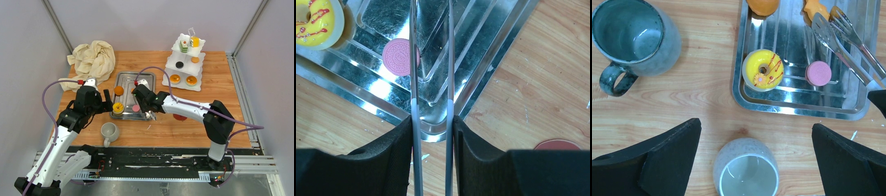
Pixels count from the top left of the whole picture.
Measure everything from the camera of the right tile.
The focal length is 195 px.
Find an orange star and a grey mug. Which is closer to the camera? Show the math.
Orange star: at (814, 5), depth ≈ 34.2 cm
Grey mug: at (635, 36), depth ≈ 29.6 cm
Compare the depths: 29.6 < 34.2
Closer: grey mug
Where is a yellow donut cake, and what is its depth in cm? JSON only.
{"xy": [763, 68], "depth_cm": 31.3}
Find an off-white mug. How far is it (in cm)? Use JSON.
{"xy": [746, 173], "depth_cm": 32.6}
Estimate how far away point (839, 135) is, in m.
0.113
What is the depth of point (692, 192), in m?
0.322
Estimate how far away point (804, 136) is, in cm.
35.4
